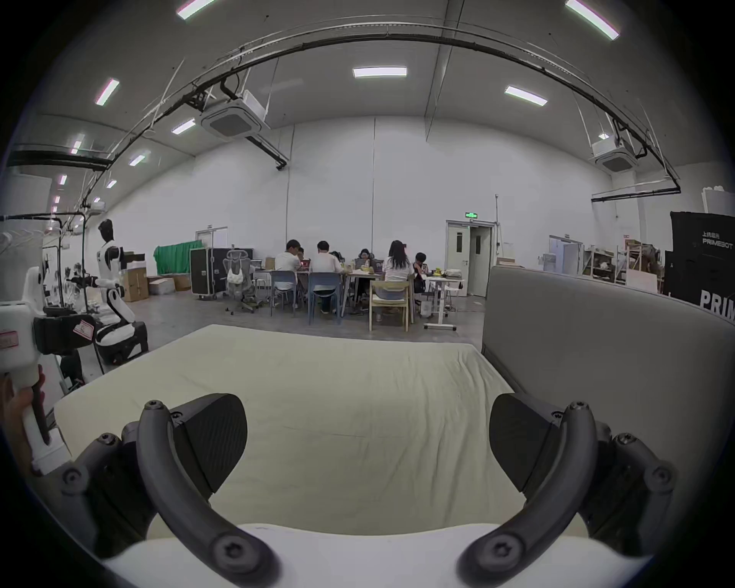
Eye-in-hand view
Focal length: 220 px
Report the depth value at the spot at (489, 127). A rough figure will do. 489 cm
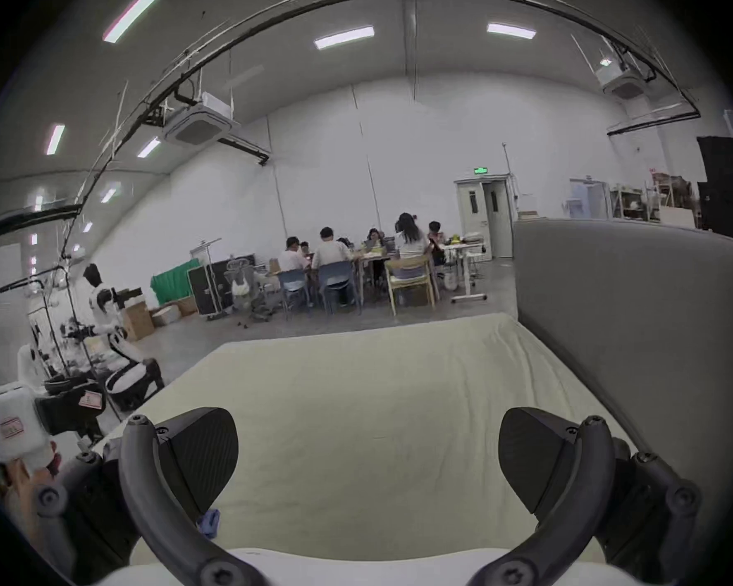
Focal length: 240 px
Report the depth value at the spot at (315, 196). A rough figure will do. 585 cm
